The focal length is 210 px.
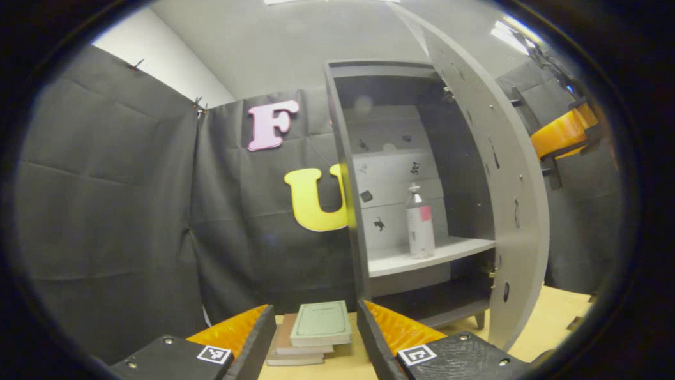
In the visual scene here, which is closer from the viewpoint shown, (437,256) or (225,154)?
(437,256)

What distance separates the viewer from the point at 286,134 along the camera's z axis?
1.043 metres

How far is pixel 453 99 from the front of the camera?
511mm

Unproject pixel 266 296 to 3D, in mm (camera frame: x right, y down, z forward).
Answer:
(-339, 590, 833)

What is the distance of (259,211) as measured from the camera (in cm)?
91.3

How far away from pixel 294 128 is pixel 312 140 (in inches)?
5.51

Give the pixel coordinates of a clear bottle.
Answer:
(420,224)

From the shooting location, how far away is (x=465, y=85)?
1.350 feet

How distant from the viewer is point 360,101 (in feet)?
2.421

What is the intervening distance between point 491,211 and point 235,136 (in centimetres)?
121.0

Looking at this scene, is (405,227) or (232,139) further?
(232,139)

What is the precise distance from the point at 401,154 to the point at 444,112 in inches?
10.39

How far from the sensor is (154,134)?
0.671m

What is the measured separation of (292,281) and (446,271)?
68.8cm

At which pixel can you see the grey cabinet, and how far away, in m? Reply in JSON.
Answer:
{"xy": [349, 182], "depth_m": 0.451}

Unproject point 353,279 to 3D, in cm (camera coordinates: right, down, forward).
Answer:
(8.0, 45.3, 83.6)

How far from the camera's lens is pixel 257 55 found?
1.806 m

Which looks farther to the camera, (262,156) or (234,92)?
(234,92)

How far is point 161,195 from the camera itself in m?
0.681
